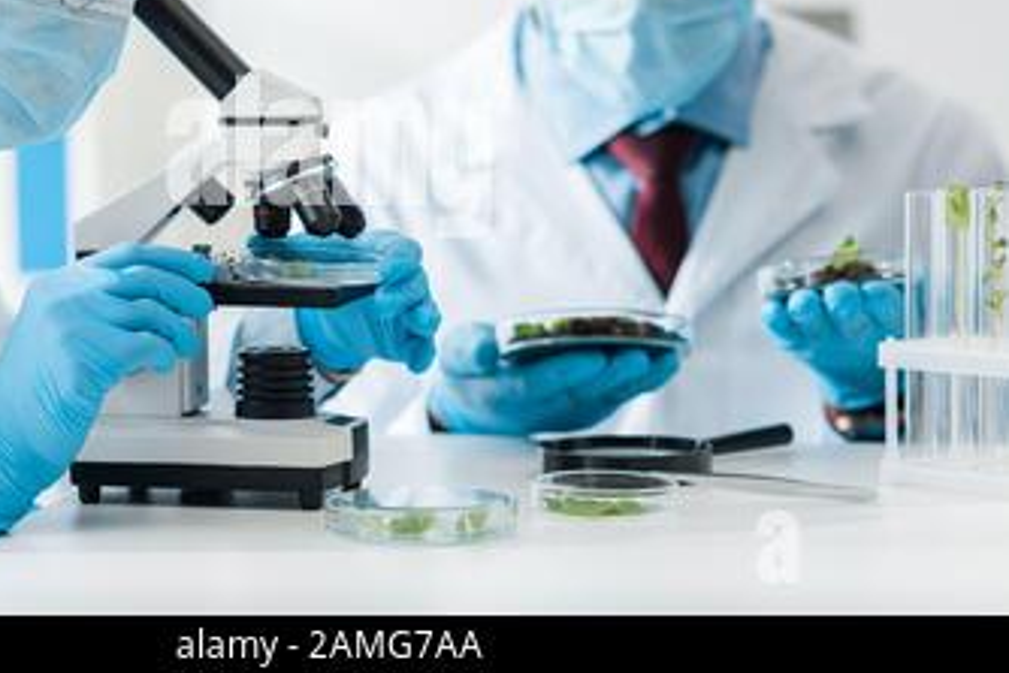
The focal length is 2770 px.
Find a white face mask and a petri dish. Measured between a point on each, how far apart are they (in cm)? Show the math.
White face mask: pixel (13, 61), depth ≈ 158.5 cm
Petri dish: pixel (590, 333), depth ≈ 168.1 cm
Gap across the image ≈ 37.5 cm
Depth gap = 168.1 − 158.5 = 9.6 cm
Total distance = √(gap across the image² + depth gap²) = √(37.5² + 9.6²) = 38.7 cm
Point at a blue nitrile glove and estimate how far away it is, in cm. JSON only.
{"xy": [67, 375], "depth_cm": 140.7}
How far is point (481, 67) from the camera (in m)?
2.075
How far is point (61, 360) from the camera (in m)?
1.408
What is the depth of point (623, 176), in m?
1.993
